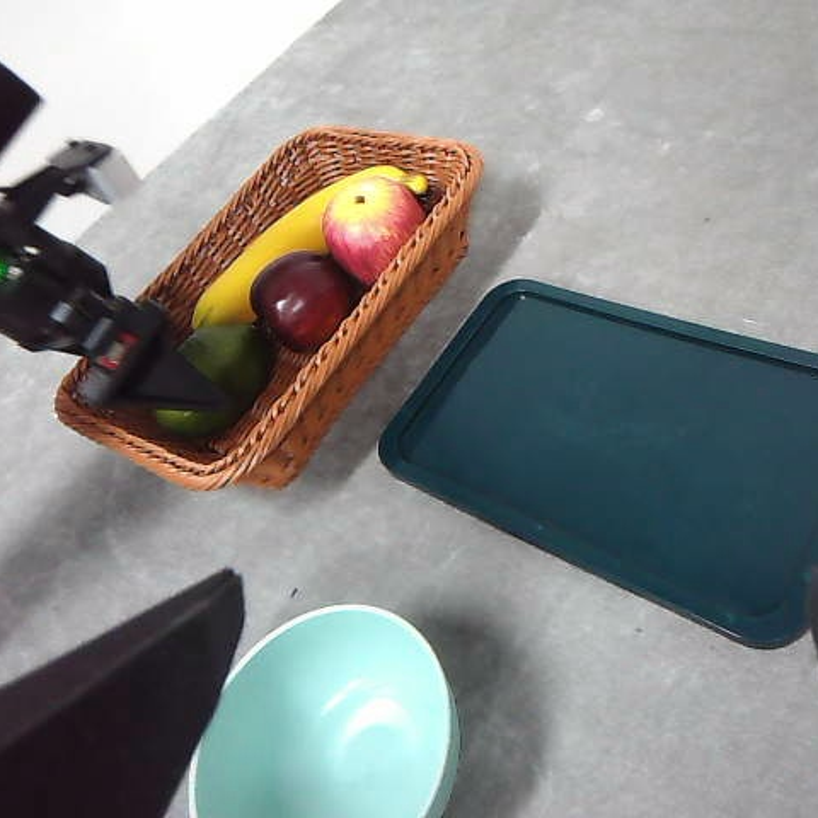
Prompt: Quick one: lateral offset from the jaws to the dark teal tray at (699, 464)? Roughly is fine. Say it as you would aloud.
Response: right: nine centimetres

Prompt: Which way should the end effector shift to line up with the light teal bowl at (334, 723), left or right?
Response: left

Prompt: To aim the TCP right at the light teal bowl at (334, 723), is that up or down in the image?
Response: down

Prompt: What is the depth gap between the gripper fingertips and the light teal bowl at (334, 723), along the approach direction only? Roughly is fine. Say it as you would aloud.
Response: nineteen centimetres

